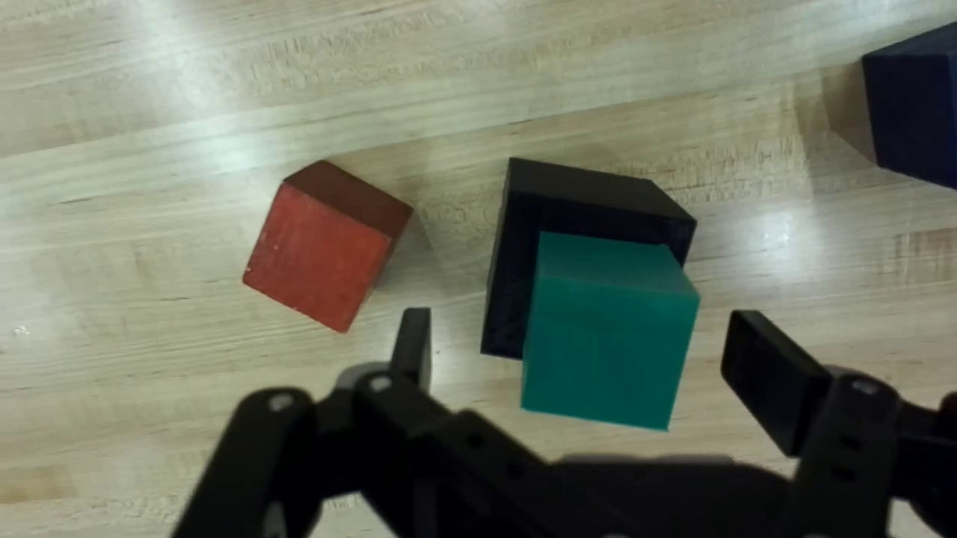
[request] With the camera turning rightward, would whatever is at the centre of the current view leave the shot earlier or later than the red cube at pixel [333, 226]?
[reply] later
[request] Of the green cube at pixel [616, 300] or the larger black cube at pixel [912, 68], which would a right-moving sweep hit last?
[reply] the larger black cube
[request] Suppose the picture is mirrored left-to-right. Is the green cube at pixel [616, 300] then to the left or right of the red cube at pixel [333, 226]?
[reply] left
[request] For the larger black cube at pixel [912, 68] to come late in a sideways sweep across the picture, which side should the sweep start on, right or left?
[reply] left
